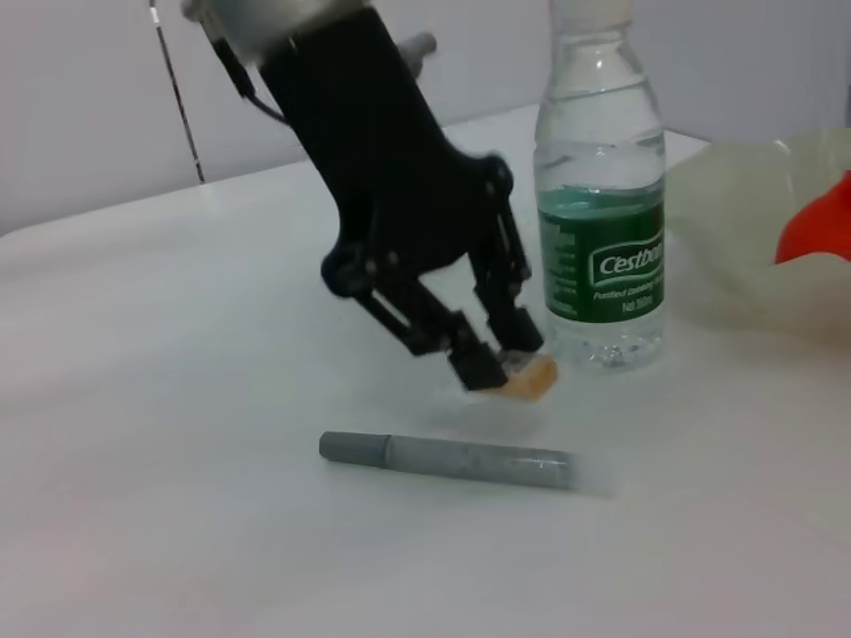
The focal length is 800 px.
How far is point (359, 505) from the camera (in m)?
0.345
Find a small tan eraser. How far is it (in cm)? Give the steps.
Pixel: (533, 372)
Endpoints: (520, 399), (529, 354)
Apparent size = √((529 − 520)² + (399 − 354)²) = 46 px
True size ≈ 1.9 cm
Depth = focal length × true size / apparent size = 800 × 1.9 / 46 = 33.0 cm
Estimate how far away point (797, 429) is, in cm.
35.0
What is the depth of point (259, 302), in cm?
54.8
